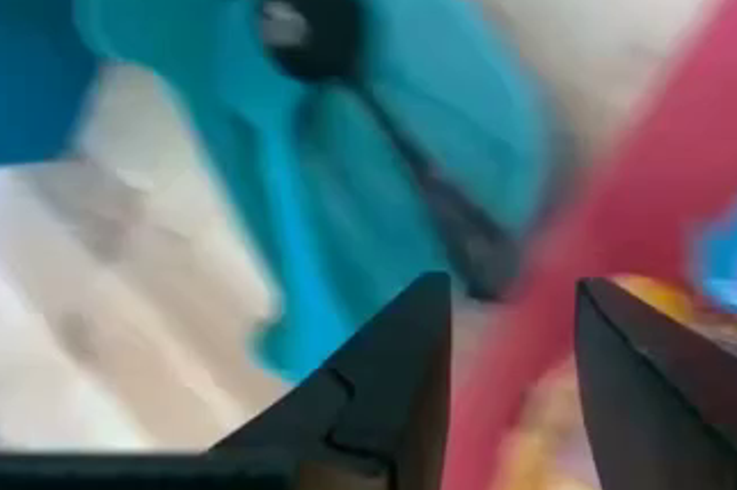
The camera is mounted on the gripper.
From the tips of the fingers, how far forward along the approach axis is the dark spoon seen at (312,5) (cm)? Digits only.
14.7

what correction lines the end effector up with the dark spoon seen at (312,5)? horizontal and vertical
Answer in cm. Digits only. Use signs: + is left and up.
[5.4, 2.4]

